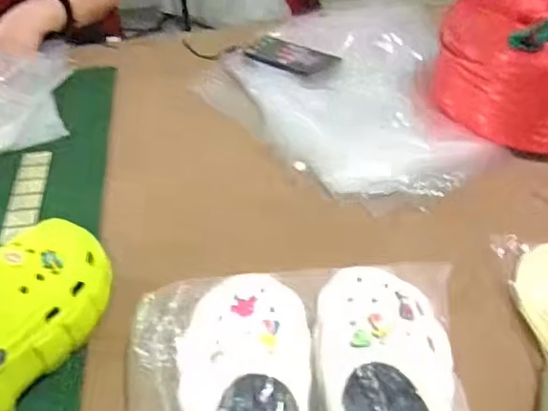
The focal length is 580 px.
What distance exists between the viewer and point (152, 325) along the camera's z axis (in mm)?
531

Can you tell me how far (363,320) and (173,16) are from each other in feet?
7.23

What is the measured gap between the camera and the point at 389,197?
0.71m

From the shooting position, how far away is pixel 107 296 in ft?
1.92

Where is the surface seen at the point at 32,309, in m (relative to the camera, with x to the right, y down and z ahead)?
(-0.218, 0.094, 0.520)

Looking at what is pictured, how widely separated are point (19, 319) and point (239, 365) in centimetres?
20.4

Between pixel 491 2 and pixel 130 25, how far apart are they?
70.12 inches

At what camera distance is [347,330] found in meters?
0.49

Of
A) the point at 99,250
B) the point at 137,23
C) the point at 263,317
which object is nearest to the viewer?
the point at 263,317

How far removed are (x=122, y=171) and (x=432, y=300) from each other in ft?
1.44

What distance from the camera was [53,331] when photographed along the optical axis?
0.54m

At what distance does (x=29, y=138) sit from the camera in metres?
0.82

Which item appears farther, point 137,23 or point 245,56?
point 137,23

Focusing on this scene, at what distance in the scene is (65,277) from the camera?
55.6cm

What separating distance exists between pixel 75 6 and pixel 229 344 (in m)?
0.78

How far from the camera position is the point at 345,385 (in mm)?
437

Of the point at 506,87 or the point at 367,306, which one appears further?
the point at 506,87

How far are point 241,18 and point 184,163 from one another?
4.852 ft

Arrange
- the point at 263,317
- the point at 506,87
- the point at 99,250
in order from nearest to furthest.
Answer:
the point at 263,317 → the point at 99,250 → the point at 506,87

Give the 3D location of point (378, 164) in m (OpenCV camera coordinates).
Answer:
(0.130, -0.051, 0.722)

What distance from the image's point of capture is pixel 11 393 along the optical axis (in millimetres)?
514

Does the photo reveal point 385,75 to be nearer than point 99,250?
No

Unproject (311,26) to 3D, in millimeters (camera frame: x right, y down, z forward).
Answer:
(63, -302, 972)
